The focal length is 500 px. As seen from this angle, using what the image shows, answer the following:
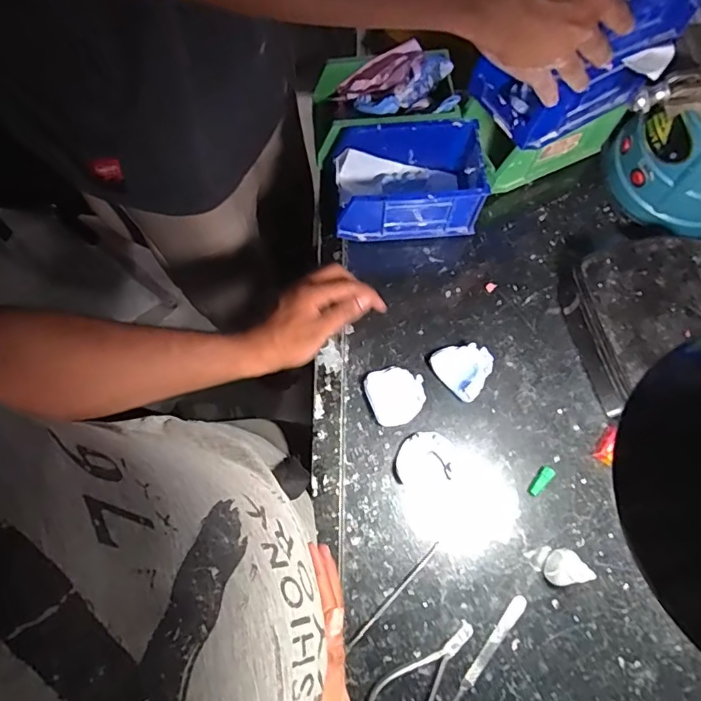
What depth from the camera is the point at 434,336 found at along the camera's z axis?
0.577 metres

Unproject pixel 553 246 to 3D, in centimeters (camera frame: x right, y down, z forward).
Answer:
(24.4, -12.6, 60.7)

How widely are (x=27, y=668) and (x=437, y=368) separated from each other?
0.456 m

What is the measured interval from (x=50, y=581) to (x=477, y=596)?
17.30 inches

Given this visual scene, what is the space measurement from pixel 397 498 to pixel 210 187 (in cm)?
42.0

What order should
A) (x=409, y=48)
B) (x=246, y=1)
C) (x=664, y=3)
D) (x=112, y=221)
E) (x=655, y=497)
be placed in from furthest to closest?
(x=112, y=221), (x=409, y=48), (x=664, y=3), (x=246, y=1), (x=655, y=497)

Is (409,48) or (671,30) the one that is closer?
(671,30)

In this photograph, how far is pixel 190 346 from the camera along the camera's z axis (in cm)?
45.3

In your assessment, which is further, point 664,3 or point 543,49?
point 664,3

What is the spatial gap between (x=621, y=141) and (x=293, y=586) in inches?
23.60

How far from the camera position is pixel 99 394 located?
39.8 cm

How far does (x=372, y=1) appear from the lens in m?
0.337

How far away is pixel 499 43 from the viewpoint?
367mm

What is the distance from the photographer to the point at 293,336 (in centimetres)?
48.7

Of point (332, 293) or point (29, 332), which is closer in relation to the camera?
point (29, 332)

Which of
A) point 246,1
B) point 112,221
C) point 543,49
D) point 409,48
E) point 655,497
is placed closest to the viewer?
point 655,497

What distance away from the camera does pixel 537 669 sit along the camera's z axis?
0.480 m

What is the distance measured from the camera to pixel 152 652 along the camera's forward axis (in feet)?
0.631

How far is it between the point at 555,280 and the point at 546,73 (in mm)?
249

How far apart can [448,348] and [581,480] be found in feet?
0.640

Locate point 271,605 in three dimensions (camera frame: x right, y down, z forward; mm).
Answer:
(-43, 139, 274)

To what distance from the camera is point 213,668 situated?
0.720ft

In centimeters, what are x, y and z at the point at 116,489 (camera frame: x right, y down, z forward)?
(-9.8, 5.8, 21.1)
